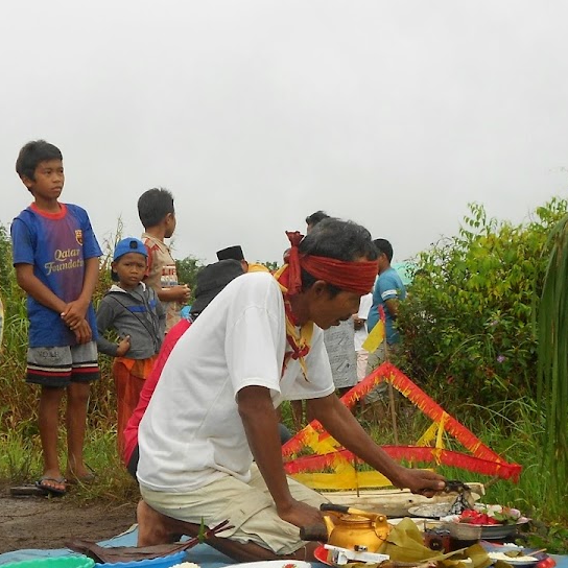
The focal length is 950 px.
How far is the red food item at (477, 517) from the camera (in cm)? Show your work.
Endpoints: (458, 517), (500, 522)
True size: about 15.7 cm
Size in the image = sqrt((500 - 458)^2 + (522 - 517)^2) = 42 px
Depth = focal length * true size / size in the image = 950 * 15.7 / 42 = 355.1 cm
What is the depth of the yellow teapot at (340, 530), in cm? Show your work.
Endpoints: (302, 527), (384, 544)
True size: about 30.1 cm
Size in the image = sqrt((384 - 302)^2 + (544 - 527)^2) = 84 px
Depth = focal length * true size / size in the image = 950 * 30.1 / 84 = 340.4 cm
